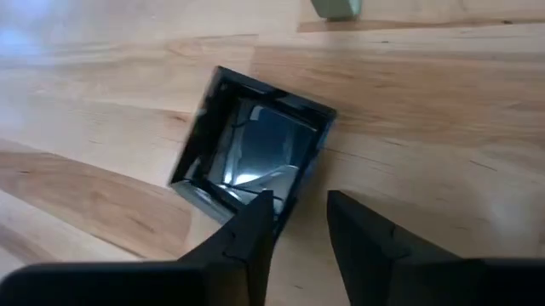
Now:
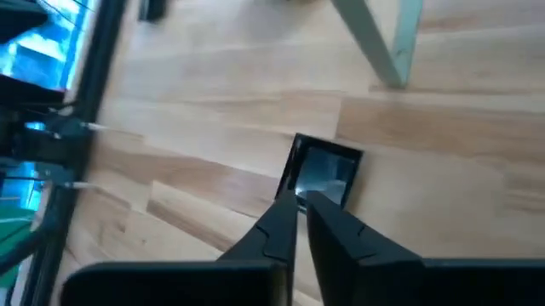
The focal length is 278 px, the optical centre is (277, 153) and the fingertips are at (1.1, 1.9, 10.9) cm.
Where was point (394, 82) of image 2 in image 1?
[340, 12]
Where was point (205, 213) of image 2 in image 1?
[58, 239]
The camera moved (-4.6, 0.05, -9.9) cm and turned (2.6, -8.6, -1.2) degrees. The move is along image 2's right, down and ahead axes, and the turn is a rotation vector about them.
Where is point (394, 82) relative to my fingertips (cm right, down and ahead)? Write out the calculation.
Match in image 1: (340, 12)
Lens distortion: small
With the camera's turn undone = (340, 12) rotated by (-2.6, 8.6, 1.2) degrees = (387, 23)
Shift in y = 23 - 82 = -59 px
Pixels from centre = 23 - 153 = -130 px
Depth = (focal length * move down - pixels from centre * move ahead) / shift = (278 * 0.05 - (-130) * (-9.9)) / (-59) = (13.9 - 1287) / (-59) = -1273.1 / (-59) = 21.6 cm
Right of the camera: about 9.2 cm
Down from the camera: about -5.7 cm
From the fingertips = (right, down, depth) - fingertips = (9.2, -5.7, 21.6) - (1.1, 1.9, 10.9) = (8.1, -7.6, 10.7) cm
Is that point where the fingertips would close? no
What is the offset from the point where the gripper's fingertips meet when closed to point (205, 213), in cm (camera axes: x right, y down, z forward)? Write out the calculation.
Match in image 1: (58, 239)
Lens distortion: small
With the camera's turn undone = (58, 239) rotated by (-2.6, 8.6, 1.2) degrees = (115, 240)
Shift in x = 115 - 205 = -90 px
Pixels from centre = 115 - 277 = -162 px
Depth = (focal length * move right - pixels from centre * move ahead) / shift = (278 * (-4.6) - (-162) * (-9.9)) / (-90) = (-1278.8 - 1603.8) / (-90) = -2882.6 / (-90) = 32.0 cm
Right of the camera = (x - centre x) * depth / focal length = (205 - 277) * 32.0 / 278 = -8.3 cm
Down from the camera = (y - centre y) * depth / focal length = (213 - 153) * 32.0 / 278 = 6.9 cm
From the fingertips = (right, down, depth) - fingertips = (-8.3, 6.9, 32.0) - (1.1, 1.9, 10.9) = (-9.4, 5.0, 21.1) cm
Is that point where the fingertips would close? no
